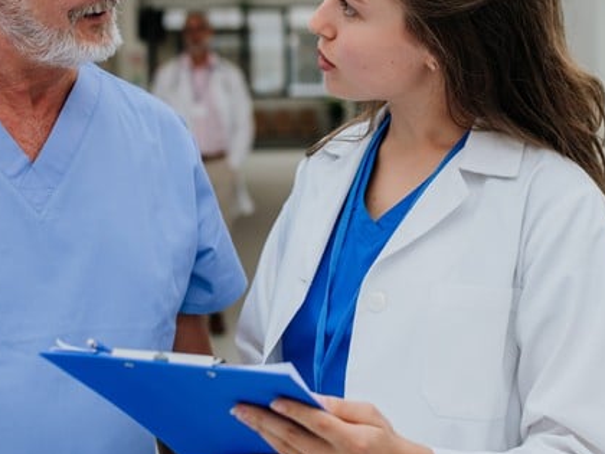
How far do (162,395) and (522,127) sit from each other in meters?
0.55

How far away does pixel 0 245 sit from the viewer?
1.28 m

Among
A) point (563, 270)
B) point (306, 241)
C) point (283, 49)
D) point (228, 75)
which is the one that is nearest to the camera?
point (563, 270)

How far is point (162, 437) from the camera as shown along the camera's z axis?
1150 mm

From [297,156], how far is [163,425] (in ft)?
59.1

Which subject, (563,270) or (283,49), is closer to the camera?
(563,270)

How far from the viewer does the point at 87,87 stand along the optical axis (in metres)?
1.43

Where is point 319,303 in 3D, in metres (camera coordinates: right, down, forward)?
(0.02, 0.09, 1.32)

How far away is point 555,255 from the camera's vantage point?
116 cm

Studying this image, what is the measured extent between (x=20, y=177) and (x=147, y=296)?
0.21 meters

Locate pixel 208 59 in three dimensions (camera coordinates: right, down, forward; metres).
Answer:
(-0.59, -1.05, 6.80)

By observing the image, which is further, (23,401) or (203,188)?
(203,188)

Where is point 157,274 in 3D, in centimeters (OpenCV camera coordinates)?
(-18, 6, 137)

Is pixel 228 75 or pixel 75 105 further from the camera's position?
pixel 228 75

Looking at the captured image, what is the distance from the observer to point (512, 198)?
1229mm

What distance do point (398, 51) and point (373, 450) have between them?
1.57ft

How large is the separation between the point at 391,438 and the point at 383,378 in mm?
194

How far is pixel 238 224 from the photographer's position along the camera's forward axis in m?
10.1

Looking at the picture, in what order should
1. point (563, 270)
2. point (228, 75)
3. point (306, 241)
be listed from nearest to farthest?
point (563, 270) < point (306, 241) < point (228, 75)

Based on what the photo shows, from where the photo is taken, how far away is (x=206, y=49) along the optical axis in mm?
6812

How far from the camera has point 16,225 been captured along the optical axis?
1297 mm

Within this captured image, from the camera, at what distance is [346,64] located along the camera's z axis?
1.27m

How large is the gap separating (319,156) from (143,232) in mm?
266
